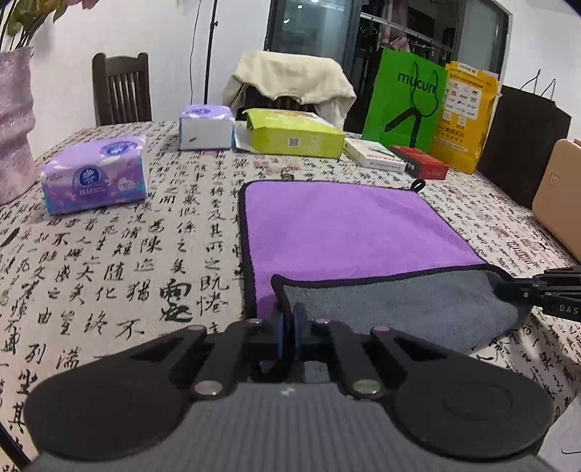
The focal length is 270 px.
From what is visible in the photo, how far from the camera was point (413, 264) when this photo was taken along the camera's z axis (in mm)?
260

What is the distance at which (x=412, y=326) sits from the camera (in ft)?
0.59

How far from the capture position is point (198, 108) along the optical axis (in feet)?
1.52

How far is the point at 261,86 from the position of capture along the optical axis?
1.21 meters

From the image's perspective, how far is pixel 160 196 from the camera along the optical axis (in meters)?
0.31

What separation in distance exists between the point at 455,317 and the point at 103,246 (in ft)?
1.08

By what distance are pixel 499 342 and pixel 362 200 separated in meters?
0.25

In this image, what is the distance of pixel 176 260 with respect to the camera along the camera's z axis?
226mm

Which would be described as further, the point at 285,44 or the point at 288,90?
the point at 285,44

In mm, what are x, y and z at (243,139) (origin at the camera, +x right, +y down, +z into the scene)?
(-92, -206, 517)

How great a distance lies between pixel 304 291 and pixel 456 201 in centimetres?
41.4

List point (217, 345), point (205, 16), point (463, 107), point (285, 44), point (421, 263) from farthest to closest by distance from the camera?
point (285, 44)
point (205, 16)
point (463, 107)
point (421, 263)
point (217, 345)

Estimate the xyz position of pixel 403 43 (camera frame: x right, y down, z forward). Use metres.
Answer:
(1.236, -2.139, 2.154)

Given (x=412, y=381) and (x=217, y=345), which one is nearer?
(x=412, y=381)

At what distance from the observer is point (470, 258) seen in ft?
0.93

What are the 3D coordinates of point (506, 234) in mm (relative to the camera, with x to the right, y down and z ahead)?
(400, -14, 380)

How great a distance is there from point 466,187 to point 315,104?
105.4cm

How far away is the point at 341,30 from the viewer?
1.66 meters

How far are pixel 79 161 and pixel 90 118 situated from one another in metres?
0.63

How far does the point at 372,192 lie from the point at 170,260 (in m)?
0.29

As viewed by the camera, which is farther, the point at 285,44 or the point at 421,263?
the point at 285,44

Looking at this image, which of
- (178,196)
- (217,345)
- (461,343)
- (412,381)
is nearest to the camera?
(412,381)

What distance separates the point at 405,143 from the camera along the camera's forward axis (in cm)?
64.4
